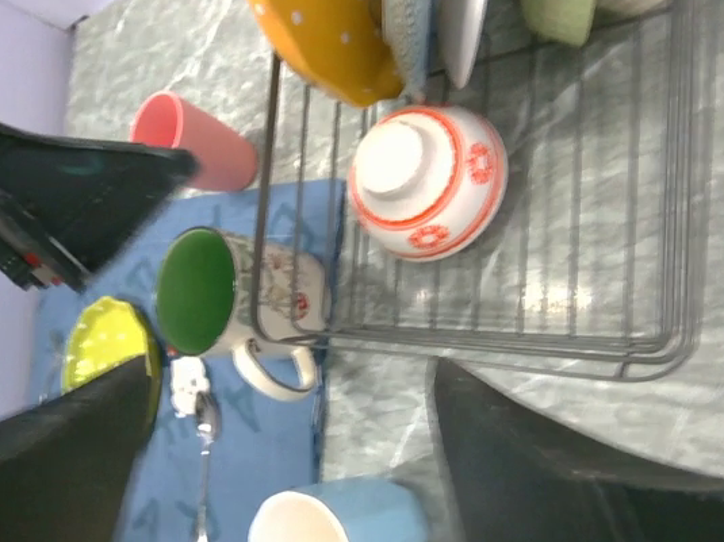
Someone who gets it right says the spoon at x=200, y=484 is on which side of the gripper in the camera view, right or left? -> left
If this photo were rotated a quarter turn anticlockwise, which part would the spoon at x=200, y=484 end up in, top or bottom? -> bottom
